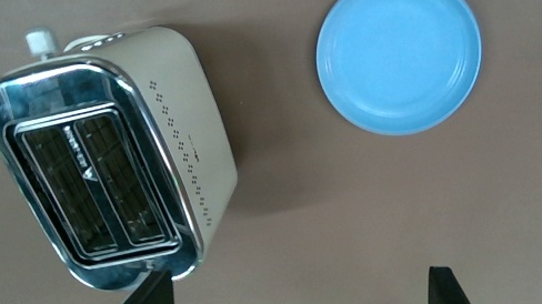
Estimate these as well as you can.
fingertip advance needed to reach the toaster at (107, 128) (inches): 10
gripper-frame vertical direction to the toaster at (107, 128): up
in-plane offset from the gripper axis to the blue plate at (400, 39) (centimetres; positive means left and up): [-9, 12]
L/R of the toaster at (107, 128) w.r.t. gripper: left
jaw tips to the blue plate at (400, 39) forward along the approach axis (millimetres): 377
